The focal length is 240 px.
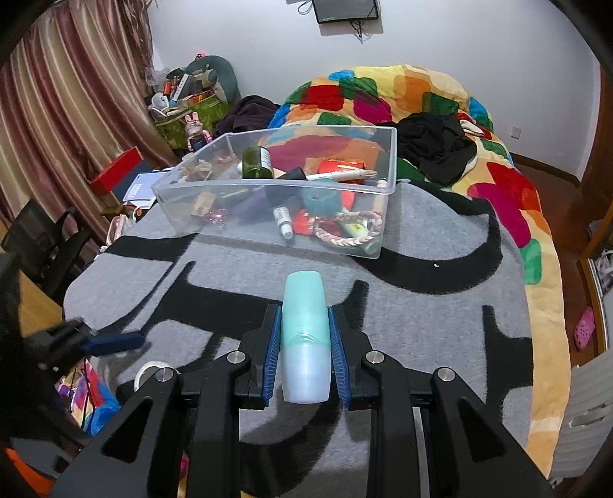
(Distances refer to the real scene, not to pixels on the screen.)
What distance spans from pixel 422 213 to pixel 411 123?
1.710ft

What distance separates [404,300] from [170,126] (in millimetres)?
2031

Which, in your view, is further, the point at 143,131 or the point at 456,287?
the point at 143,131

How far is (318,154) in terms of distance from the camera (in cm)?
30.3

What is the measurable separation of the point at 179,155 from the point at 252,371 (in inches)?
84.56

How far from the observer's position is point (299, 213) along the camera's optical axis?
19.1cm

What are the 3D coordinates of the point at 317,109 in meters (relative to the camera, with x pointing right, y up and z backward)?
(0.055, 0.485, -0.685)

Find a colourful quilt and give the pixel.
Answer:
[510, 200]

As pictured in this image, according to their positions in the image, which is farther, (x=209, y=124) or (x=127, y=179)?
(x=209, y=124)

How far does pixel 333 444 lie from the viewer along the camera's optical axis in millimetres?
105

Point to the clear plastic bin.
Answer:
(180, 214)

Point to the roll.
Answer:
(147, 372)

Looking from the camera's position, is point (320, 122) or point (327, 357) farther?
point (320, 122)

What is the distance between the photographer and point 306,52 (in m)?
1.20

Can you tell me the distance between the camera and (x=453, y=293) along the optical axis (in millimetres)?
162

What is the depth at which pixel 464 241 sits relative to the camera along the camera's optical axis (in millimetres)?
193

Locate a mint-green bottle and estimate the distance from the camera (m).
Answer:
(304,336), 0.101 m

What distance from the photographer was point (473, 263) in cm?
17.5

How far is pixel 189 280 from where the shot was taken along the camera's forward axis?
0.22 metres

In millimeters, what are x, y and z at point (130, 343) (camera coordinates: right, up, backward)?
(-141, -74, -148)

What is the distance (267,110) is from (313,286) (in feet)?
3.42
